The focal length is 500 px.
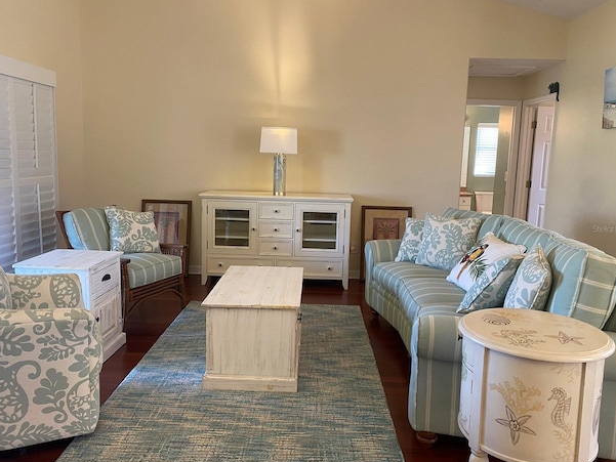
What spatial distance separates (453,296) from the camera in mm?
2795

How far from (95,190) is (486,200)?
19.8 ft

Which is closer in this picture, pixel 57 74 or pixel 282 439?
pixel 282 439

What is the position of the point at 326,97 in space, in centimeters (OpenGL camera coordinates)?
(18, 128, -484)

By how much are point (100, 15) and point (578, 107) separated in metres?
4.51

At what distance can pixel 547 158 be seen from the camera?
5650mm

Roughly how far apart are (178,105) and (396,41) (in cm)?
217

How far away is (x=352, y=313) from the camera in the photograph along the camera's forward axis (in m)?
3.91

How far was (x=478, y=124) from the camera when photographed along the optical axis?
836 cm

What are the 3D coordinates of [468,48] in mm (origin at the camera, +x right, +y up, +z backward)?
(1514, 1717, -4732)

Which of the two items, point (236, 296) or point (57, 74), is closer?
point (236, 296)

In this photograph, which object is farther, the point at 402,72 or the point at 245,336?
the point at 402,72

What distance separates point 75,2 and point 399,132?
10.8 feet

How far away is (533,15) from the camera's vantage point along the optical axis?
15.3 feet

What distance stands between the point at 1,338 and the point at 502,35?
4669 mm

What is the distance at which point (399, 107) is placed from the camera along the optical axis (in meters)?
4.85

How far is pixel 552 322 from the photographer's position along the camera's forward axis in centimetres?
192

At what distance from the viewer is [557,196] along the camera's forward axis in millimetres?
4923

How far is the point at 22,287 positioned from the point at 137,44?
3229mm

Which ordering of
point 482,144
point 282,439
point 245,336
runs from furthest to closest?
1. point 482,144
2. point 245,336
3. point 282,439

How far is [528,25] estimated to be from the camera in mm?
4685

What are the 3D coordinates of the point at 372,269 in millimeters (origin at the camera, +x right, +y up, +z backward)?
(478, -288, -3721)

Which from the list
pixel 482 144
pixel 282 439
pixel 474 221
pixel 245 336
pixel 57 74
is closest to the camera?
pixel 282 439
